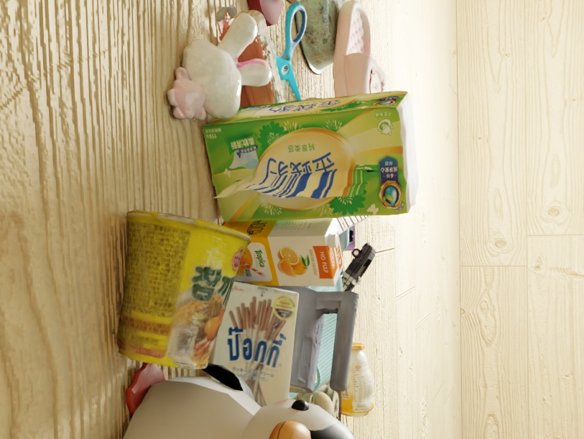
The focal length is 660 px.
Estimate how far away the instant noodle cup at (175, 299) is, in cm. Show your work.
Opposite edges: (187, 217), (162, 366)
Actual size parallel to the image plane ≈ 11.5 cm
Size in the image = √((187 - 162)² + (366 - 217)²) = 151 px
Depth = focal length × actual size / size in the image = 660 × 11.5 / 151 = 50.3 cm
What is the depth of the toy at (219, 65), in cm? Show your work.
Opposite edges: (262, 15), (174, 117)
Actual size parallel to the image plane ≈ 12.4 cm
Size in the image = √((262 - 174)² + (117 - 15)²) = 135 px
Depth = focal length × actual size / size in the image = 660 × 12.4 / 135 = 60.6 cm
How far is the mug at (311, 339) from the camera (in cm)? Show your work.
Opposite edges: (308, 288), (308, 391)
Actual size parallel to the image plane ≈ 11.1 cm
Size in the image = 391 - 288 = 103 px
Depth = focal length × actual size / size in the image = 660 × 11.1 / 103 = 71.1 cm
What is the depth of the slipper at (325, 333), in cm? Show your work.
Opposite edges: (339, 274), (313, 390)
Actual size parallel to the image plane ≈ 15.6 cm
Size in the image = √((339 - 313)² + (390 - 274)²) = 119 px
Depth = focal length × actual size / size in the image = 660 × 15.6 / 119 = 86.5 cm
